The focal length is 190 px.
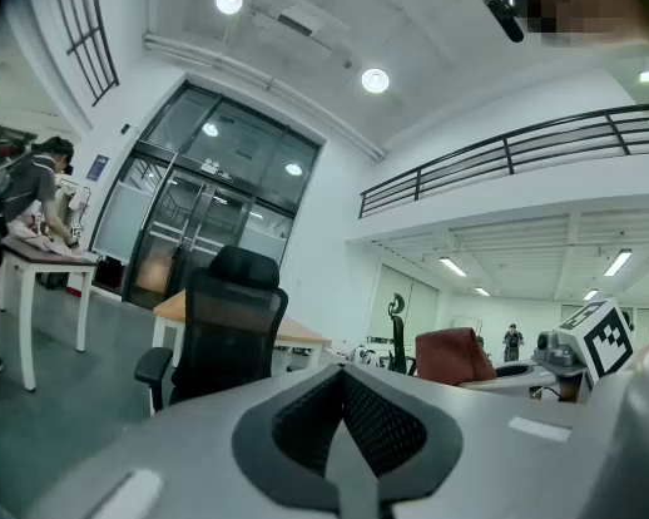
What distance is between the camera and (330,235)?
3963mm

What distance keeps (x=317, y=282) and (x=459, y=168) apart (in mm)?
3178

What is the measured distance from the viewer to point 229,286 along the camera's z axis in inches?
34.92

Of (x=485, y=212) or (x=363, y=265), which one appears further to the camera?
(x=363, y=265)

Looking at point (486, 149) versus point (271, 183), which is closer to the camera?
point (486, 149)

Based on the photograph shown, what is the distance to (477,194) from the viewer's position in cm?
185.4

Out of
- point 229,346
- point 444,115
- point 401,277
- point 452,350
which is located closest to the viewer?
point 452,350

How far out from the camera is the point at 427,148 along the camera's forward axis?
3125 mm

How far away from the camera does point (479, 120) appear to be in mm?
2211

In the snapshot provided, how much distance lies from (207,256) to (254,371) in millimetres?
2865

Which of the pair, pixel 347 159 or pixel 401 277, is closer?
pixel 347 159

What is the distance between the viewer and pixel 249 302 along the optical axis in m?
0.919

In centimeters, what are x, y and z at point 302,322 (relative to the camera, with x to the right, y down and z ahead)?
(-43.1, 120.6, 351.1)

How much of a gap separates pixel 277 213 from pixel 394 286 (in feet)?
11.291

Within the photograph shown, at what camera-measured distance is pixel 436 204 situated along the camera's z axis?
2.372 m

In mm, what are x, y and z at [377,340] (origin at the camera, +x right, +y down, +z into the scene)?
(1333, 2051, 4429)

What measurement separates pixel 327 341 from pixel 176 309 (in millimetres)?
899

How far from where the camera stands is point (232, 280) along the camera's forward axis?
901 millimetres

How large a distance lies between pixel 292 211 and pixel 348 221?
1258mm

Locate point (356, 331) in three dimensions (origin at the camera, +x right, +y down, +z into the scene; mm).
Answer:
(713, 1639, 4079)

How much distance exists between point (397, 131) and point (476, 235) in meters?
2.954

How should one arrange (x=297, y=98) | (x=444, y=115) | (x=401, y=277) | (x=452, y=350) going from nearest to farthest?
(x=452, y=350) → (x=444, y=115) → (x=297, y=98) → (x=401, y=277)

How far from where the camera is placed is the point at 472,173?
2104mm
